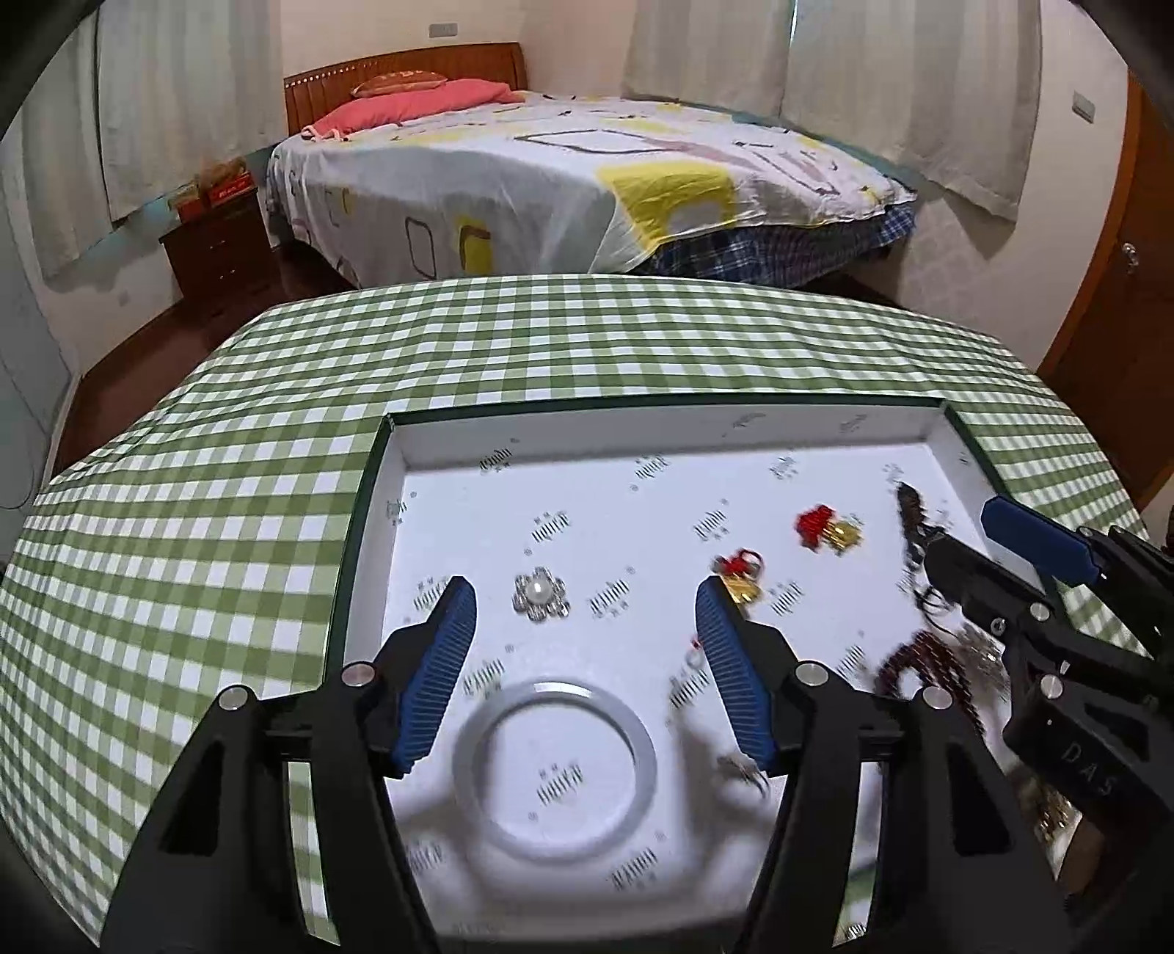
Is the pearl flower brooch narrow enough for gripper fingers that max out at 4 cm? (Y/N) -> Y
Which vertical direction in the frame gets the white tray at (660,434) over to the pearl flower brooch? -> down
